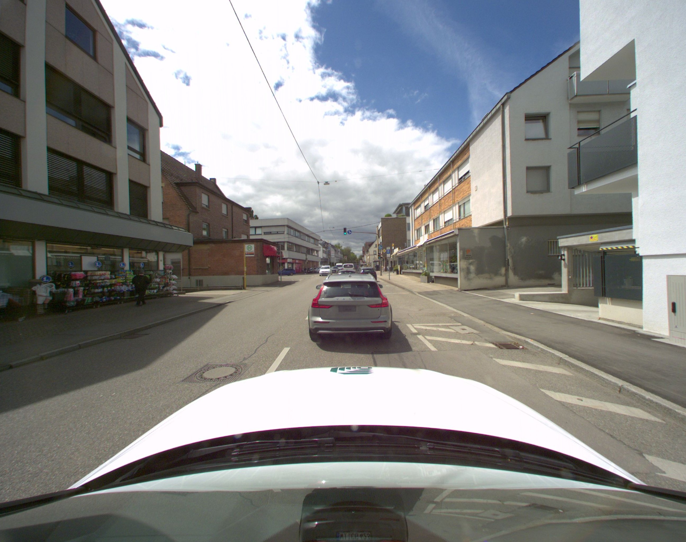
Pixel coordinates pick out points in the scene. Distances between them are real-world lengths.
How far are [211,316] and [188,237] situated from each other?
8329 millimetres

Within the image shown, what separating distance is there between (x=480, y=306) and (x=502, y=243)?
6.38 meters

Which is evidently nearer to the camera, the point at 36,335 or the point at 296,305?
the point at 36,335

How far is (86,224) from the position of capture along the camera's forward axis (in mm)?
9507

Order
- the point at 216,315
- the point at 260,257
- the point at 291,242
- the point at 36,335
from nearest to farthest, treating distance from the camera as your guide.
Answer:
the point at 36,335, the point at 216,315, the point at 260,257, the point at 291,242

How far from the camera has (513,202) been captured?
13.5 metres

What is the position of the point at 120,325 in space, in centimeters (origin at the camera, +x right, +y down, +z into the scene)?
(-682, 165, 769)

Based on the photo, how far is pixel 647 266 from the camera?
531 centimetres

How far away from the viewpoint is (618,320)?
6.12 m

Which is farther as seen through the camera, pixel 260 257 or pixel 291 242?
pixel 291 242

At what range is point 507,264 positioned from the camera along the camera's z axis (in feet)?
45.5

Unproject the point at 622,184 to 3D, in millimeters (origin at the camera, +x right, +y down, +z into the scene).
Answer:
(6860, -2100, 6417)

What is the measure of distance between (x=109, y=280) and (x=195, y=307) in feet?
12.8

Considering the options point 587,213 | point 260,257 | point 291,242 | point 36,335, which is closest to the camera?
point 36,335

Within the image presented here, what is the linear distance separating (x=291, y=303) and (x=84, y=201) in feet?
31.2

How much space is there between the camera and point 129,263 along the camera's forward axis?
12455 mm

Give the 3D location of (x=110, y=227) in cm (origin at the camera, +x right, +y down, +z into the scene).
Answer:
(-963, -170, 1042)

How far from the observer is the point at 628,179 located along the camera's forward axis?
6.01 m

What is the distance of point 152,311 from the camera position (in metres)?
10.1

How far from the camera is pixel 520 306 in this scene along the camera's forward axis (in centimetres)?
890

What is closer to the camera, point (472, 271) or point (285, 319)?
point (285, 319)

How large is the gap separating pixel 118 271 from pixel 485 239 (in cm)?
1812

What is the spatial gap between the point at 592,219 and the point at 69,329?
73.9ft
